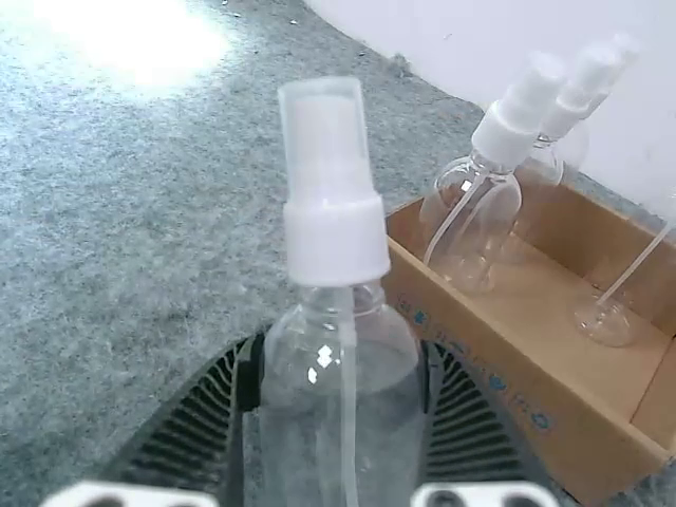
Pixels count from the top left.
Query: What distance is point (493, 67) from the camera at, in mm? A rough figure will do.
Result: 520mm
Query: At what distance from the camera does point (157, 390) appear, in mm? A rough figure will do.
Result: 219mm
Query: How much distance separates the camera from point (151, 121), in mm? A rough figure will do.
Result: 386mm
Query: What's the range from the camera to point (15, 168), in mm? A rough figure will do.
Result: 312mm
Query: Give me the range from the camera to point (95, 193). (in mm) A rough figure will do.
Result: 309mm
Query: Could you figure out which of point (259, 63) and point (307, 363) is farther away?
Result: point (259, 63)
